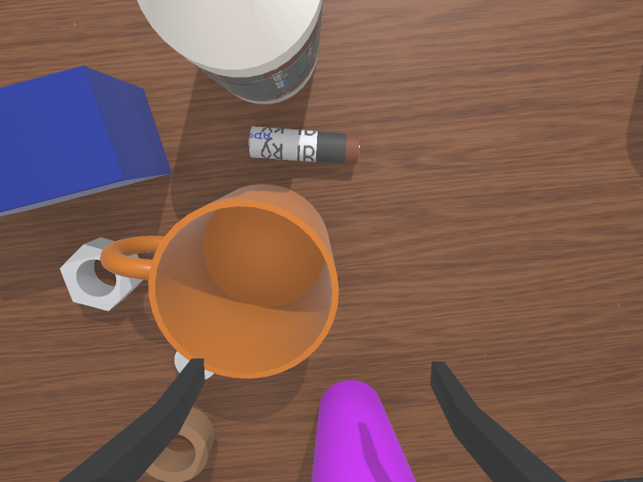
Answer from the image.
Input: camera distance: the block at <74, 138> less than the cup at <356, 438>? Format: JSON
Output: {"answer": true}
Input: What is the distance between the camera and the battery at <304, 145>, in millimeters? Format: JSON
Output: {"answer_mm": 229}
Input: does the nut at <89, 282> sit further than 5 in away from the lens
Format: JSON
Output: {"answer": true}
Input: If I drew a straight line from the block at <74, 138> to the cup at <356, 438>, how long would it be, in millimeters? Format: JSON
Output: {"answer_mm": 210}
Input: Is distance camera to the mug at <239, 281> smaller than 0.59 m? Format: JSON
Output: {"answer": true}
